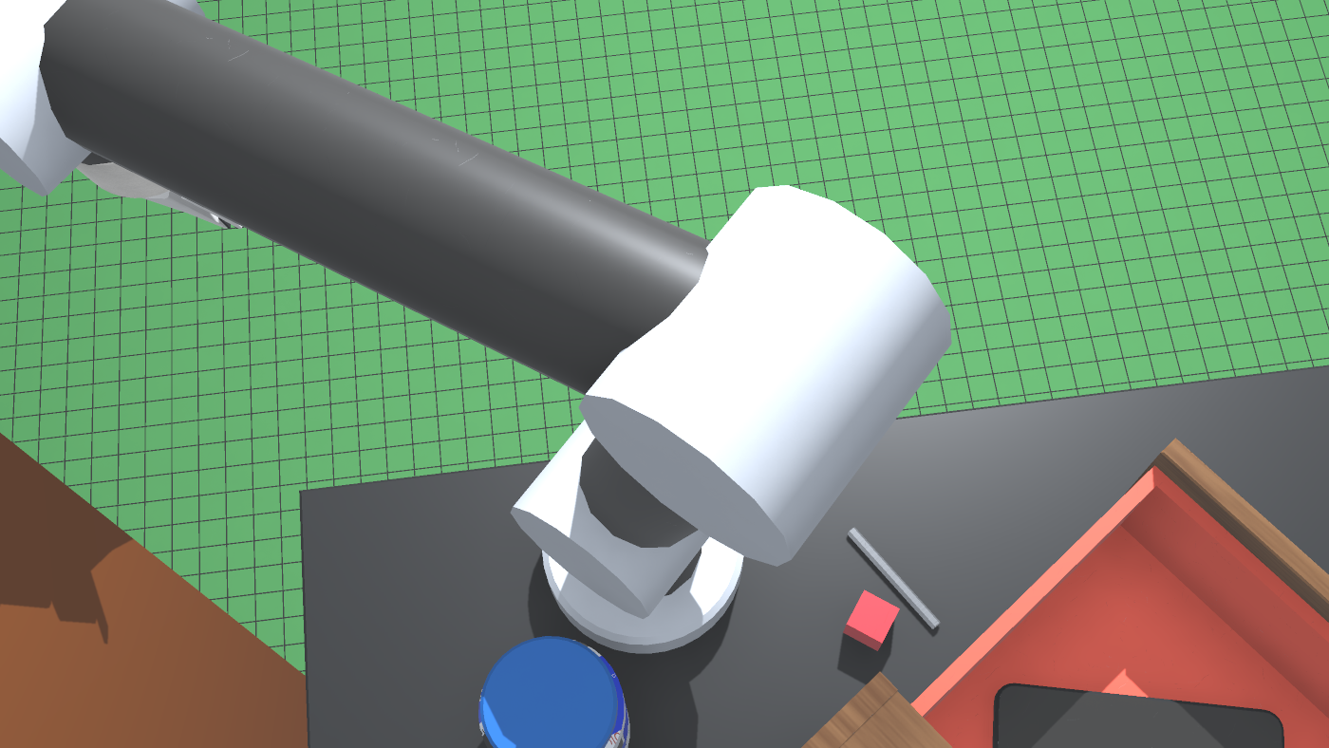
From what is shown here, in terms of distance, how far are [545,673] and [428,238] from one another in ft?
1.174

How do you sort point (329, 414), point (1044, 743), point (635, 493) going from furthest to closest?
point (329, 414), point (1044, 743), point (635, 493)

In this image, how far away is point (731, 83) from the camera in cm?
207.5

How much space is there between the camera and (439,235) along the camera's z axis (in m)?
0.587

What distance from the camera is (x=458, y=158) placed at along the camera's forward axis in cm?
60.0

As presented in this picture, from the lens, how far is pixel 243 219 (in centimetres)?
63.7

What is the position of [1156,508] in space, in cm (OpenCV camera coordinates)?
(26.6, 7.3, 82.5)

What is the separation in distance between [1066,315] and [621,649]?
1133 millimetres

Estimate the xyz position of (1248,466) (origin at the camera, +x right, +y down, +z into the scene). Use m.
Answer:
(0.389, 0.062, 1.017)

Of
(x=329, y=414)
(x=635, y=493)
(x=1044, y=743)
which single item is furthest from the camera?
(x=329, y=414)

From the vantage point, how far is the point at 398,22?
2122 millimetres

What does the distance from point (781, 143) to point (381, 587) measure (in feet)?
3.879

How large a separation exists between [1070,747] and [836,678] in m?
0.184

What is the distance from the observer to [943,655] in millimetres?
974

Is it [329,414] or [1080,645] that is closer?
[1080,645]

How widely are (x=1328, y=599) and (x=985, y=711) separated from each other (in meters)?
0.187

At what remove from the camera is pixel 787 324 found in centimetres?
53.7

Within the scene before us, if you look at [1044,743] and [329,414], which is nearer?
[1044,743]

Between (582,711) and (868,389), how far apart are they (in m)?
0.381

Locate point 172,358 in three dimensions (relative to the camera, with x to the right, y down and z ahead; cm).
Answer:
(-62.5, -2.0, 193.9)

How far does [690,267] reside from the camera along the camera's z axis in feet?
1.857

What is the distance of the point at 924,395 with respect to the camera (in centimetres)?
190.0

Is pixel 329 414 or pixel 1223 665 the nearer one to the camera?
pixel 1223 665
